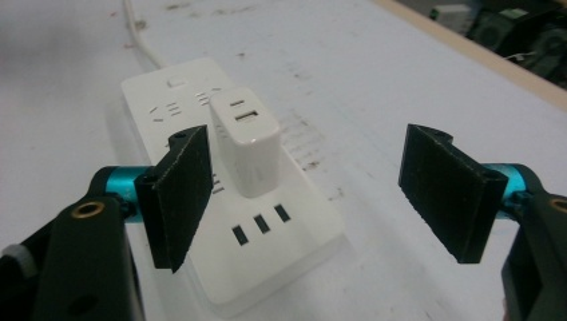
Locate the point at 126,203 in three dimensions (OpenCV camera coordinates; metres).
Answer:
(-0.043, 0.012, 0.079)

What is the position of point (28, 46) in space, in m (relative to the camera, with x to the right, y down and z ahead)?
(-0.301, -0.135, 0.341)

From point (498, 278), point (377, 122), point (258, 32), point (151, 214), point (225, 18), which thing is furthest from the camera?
point (225, 18)

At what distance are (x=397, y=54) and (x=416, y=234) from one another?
240 millimetres

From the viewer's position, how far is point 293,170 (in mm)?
193

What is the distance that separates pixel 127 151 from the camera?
0.787 feet

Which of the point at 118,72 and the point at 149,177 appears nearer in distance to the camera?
the point at 149,177

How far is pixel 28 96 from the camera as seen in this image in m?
0.282

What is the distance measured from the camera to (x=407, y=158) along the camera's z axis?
11.0 centimetres

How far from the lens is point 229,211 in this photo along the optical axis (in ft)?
0.566

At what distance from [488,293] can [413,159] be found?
13.3 centimetres

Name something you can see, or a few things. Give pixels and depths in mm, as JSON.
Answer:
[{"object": "charger block", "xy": [244, 141], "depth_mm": 144}]

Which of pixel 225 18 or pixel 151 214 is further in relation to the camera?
pixel 225 18

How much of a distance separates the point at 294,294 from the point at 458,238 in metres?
0.116

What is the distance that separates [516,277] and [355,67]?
0.967ft

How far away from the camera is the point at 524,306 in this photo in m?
0.064

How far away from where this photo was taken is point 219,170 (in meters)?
0.193

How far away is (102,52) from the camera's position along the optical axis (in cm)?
33.7
